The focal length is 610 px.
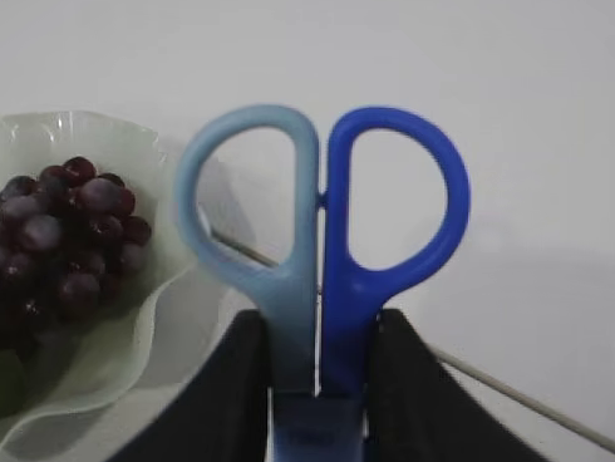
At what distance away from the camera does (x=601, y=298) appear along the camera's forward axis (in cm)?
30.7

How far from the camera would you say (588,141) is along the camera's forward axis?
369 mm

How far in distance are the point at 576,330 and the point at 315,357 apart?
0.738 ft

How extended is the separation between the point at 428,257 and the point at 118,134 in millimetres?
292

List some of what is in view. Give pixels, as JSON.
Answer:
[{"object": "blue scissors", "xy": [325, 222]}]

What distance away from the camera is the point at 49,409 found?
0.25 m

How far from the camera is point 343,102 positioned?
425 millimetres

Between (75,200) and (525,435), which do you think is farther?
(75,200)

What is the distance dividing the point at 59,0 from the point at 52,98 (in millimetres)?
147

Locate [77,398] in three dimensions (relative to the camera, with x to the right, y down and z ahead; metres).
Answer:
(-0.102, 0.074, 0.283)

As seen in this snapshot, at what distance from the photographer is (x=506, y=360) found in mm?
295

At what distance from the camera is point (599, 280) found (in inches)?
12.31

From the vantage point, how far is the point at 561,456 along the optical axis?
0.874 ft

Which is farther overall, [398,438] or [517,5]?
[517,5]

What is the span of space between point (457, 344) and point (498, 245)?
0.07m

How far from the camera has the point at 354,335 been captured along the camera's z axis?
0.11 meters

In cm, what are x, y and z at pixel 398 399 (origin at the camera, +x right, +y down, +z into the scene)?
(1.3, 2.4, 9.0)
